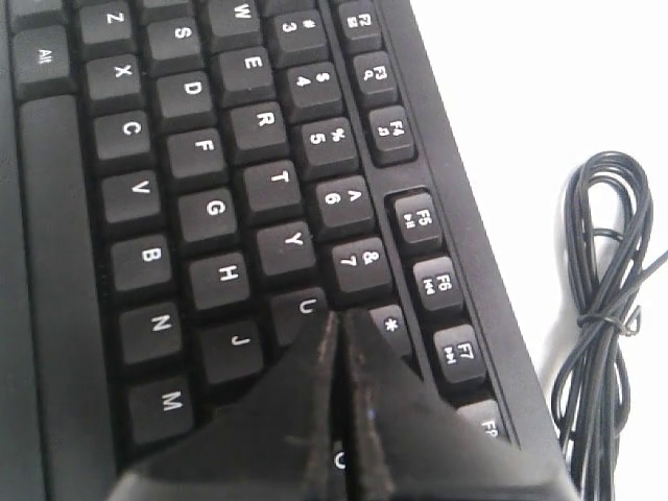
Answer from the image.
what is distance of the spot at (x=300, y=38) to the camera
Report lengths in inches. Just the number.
6.3

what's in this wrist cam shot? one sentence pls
A black keyboard and a bundled black cable lie on a white surface, with dark gripper fingers at the bottom of the view.

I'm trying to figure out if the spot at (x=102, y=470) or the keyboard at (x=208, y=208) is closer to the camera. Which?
spot at (x=102, y=470)

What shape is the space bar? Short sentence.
It's a long, narrow rectangle.

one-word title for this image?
Keyboard

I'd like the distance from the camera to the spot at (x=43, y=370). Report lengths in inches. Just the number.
5.1

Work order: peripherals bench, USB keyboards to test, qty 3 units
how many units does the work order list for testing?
3 units

